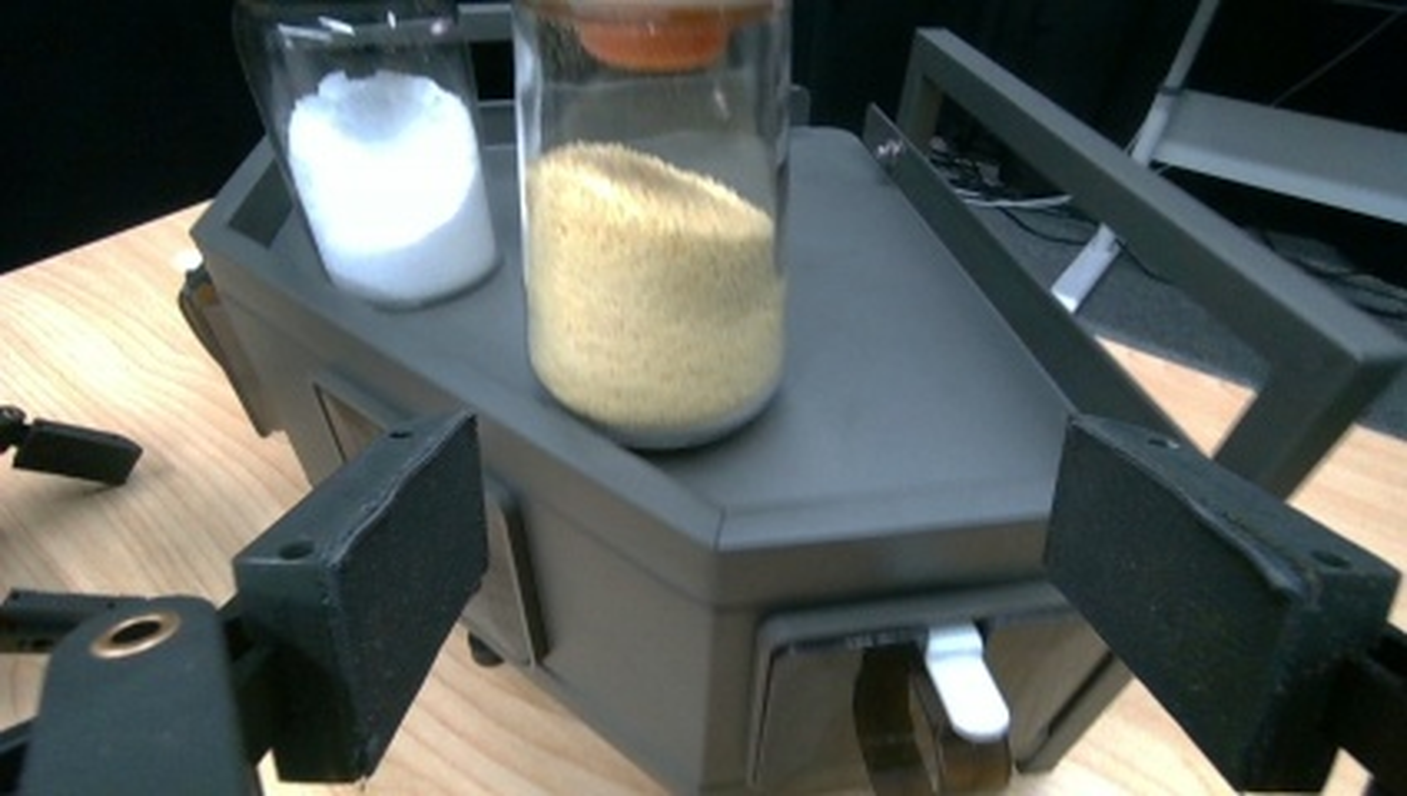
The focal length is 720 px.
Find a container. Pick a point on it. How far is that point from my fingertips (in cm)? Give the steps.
Where the fingertips would meet: pixel (759, 439), depth ≈ 11.2 cm
Container: pixel (652, 77), depth ≈ 13.0 cm
Ahead = object depth - fingertip depth = 13.0 - 11.2 = 1.8 cm
Right of the fingertips ≈ -1.8 cm
Down from the fingertips ≈ -6.4 cm
Distance = √(ahead² + right² + down²) = √(1.8² + (-1.8)² + (-6.4)²) = 6.9 cm
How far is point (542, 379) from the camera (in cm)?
18.2
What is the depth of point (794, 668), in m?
0.14
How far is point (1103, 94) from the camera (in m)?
1.89
